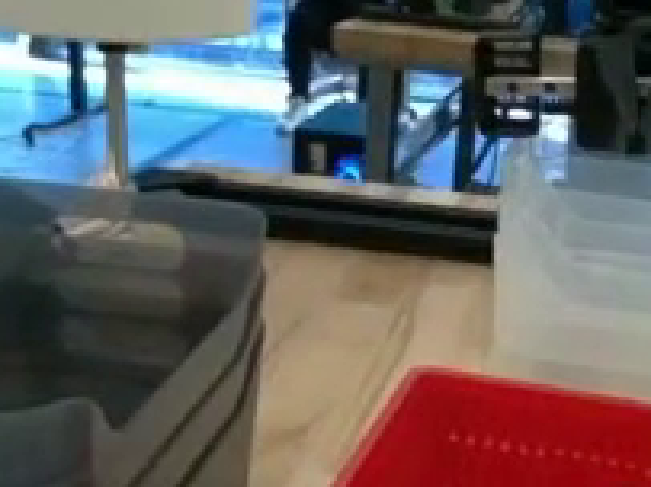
Estimate how far from the lens pixel 646,434 is.
Options: 38 cm | 67 cm
38 cm
Next: pixel 226,370 or pixel 392,4, which is closer to the camera?
Options: pixel 226,370 | pixel 392,4
pixel 226,370
How far apart, point to point, are pixel 181,209 and pixel 8,315?
Options: 18 cm | 5 cm | 35 cm | 9 cm
9 cm
Relative to the camera, is pixel 8,315 farther off than pixel 489,110?
Options: No | Yes
No
For pixel 405,245 and pixel 181,209, whose distance to the camera is larger?
Options: pixel 181,209 | pixel 405,245
pixel 405,245
Distance of pixel 405,245 relative to pixel 489,110?
Options: 22 cm | 14 cm | 34 cm
22 cm
